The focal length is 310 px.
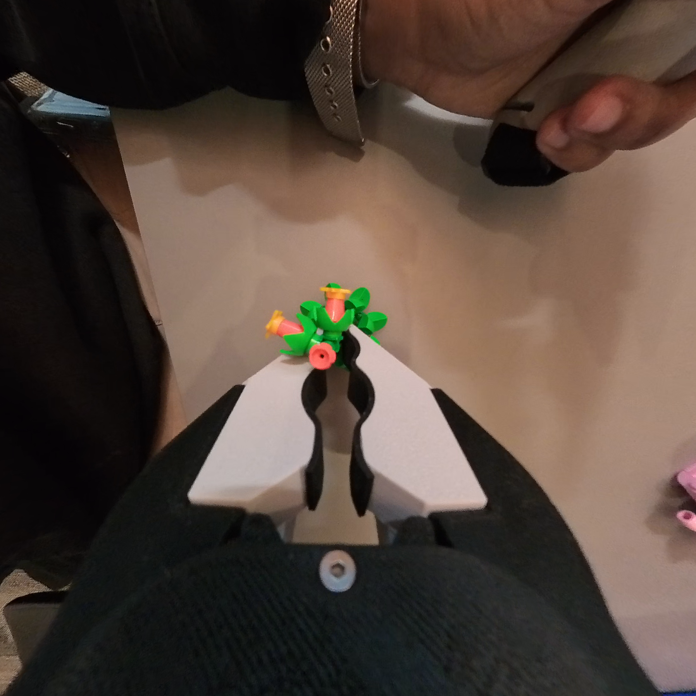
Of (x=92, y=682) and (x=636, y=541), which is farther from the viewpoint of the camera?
(x=636, y=541)

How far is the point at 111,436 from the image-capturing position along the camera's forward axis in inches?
7.66

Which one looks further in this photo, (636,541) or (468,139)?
(636,541)

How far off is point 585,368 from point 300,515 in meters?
0.206

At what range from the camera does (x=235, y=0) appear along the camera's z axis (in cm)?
12.4

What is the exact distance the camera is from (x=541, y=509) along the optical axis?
0.063 m

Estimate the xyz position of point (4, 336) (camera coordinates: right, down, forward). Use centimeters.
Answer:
(-16.5, -0.5, 14.4)

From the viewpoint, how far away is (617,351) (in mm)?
187

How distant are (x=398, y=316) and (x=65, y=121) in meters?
0.280

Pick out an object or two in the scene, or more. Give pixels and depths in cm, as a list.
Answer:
- metal watch strap (338,63): 13.1 cm
- grey table (491,305): 18.7 cm
- small lego plant (329,321): 10.6 cm

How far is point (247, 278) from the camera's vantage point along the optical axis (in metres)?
0.192

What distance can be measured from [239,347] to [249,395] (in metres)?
0.119

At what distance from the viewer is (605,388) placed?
191 millimetres

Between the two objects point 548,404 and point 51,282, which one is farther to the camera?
point 548,404

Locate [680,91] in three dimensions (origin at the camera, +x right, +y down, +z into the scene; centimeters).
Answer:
(10.2, -7.9, 10.1)

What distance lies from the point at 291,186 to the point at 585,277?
0.576 ft

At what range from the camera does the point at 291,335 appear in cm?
10.3

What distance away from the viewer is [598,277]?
0.181 meters
